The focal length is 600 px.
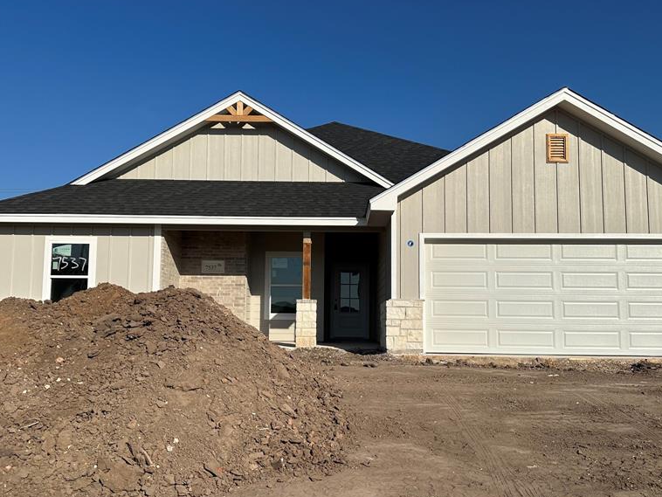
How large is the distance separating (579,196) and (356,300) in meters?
7.12

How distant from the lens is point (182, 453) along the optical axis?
4668 mm

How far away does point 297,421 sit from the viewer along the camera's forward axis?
5.49 meters

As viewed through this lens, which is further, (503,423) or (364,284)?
(364,284)

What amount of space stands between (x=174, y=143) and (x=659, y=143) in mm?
11246

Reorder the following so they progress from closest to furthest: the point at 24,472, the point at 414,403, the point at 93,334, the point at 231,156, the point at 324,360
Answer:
the point at 24,472, the point at 93,334, the point at 414,403, the point at 324,360, the point at 231,156

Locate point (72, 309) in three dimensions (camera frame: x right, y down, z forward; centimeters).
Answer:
(-301, 71, 696)

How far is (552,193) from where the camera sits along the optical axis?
11947 millimetres

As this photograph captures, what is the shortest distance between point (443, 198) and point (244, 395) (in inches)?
299

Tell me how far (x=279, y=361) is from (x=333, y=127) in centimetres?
1552

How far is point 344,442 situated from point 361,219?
24.8 ft

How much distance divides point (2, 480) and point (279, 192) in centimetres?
1067

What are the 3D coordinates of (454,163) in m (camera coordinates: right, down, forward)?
(2.48, -1.70, 11.95)

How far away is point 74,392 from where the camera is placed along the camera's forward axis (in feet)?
17.2

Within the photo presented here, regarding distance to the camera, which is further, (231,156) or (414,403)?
(231,156)

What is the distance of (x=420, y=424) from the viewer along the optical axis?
6.32 meters

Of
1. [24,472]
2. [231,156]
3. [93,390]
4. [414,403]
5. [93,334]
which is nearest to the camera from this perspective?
[24,472]

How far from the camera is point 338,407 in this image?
640 cm

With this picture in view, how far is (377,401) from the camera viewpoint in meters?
7.28

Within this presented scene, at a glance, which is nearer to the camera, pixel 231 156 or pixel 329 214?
pixel 329 214

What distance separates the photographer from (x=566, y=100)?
11755 millimetres

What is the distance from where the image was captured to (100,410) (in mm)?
4936

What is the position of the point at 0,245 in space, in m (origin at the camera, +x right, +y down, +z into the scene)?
(-7.12, -0.05, 12.91)
